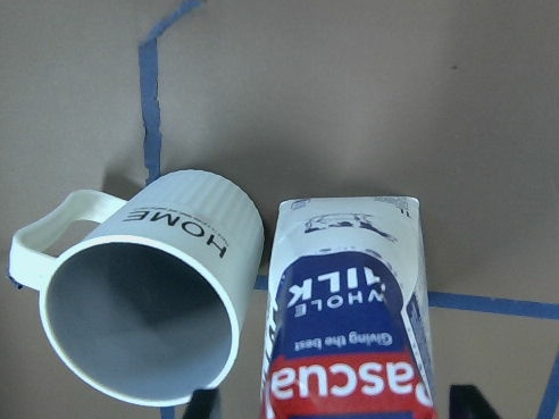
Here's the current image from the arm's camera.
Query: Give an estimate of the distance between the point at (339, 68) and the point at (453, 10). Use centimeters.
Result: Somewhere around 5.8 cm.
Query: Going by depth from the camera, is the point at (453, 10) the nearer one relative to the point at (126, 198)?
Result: Yep.
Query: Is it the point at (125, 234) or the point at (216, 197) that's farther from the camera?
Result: That's the point at (216, 197).
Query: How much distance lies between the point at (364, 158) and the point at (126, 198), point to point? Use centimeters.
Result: About 13.5 cm.
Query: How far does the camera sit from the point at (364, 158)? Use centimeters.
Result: Its depth is about 27.2 cm.
